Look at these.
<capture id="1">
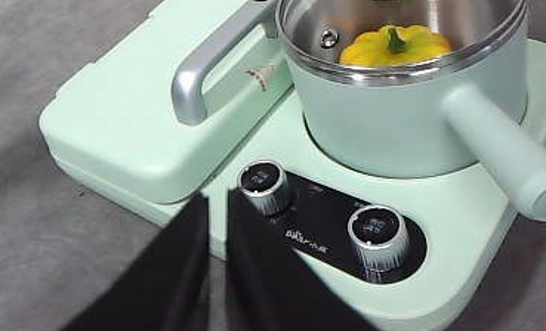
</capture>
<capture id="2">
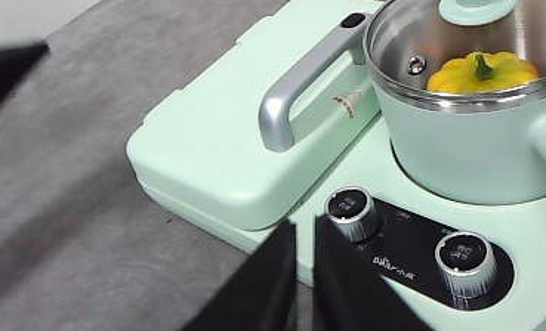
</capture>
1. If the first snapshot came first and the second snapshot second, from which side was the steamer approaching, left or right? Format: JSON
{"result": "left"}
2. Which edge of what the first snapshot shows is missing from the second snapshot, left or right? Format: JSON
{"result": "right"}
